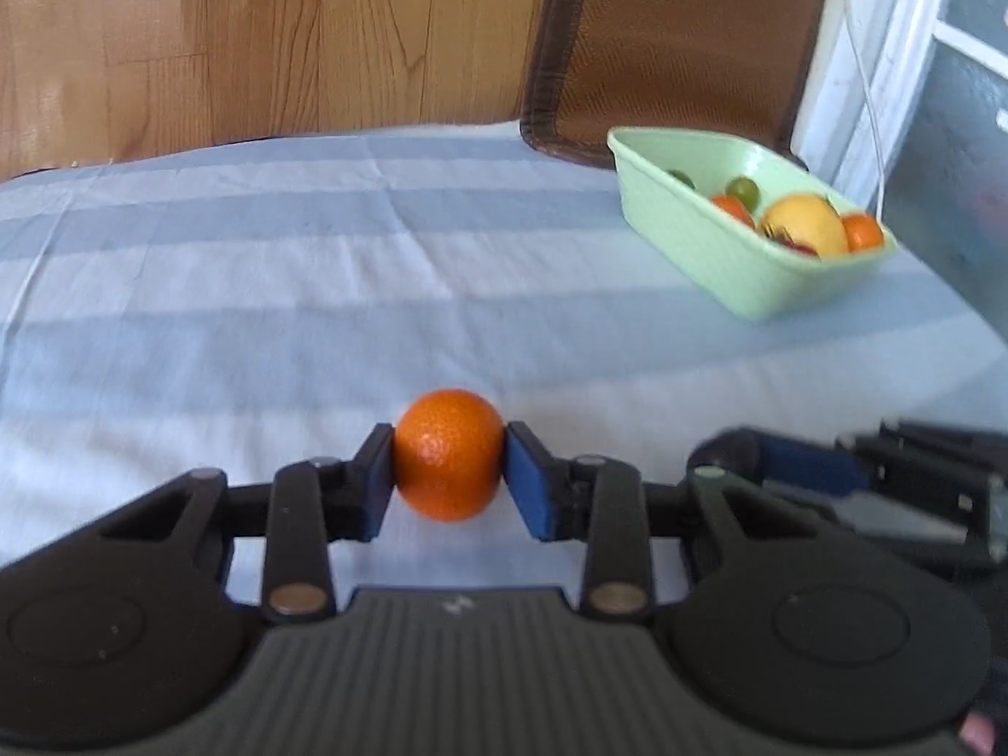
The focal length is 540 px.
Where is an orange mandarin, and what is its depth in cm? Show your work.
Pixel: (450, 450)
Opposite edges: (444, 522), (451, 389)
Size in the image = sqrt((451 - 444)**2 + (522 - 389)**2) = 133 px
Real size ~ 3.5 cm
Distance from the camera = focal length * real size / size in the image = 540 * 3.5 / 133 = 14.2 cm
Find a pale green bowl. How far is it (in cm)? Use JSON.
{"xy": [685, 217], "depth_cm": 28.2}
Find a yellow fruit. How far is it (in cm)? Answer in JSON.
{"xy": [805, 225], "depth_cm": 27.4}
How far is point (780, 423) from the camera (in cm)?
21.4
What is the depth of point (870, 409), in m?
0.226
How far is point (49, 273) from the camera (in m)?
0.233
